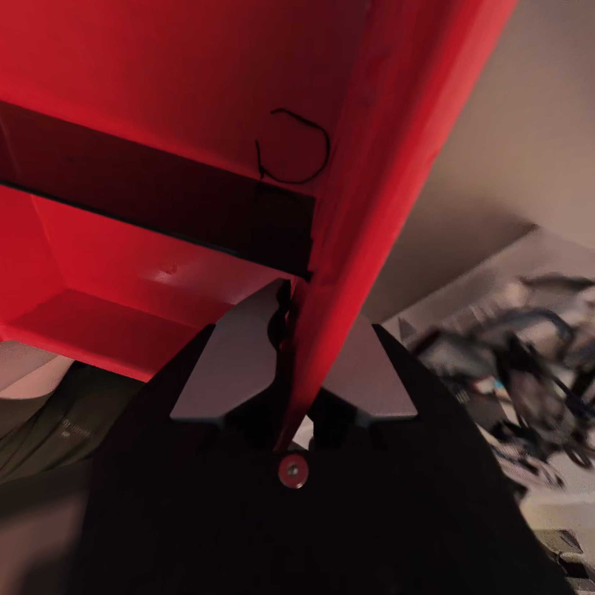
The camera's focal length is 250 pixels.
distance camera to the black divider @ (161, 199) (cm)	9
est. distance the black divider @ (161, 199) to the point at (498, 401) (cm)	22
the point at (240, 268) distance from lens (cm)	17
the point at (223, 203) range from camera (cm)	10
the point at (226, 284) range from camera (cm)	18
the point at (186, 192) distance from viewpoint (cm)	10
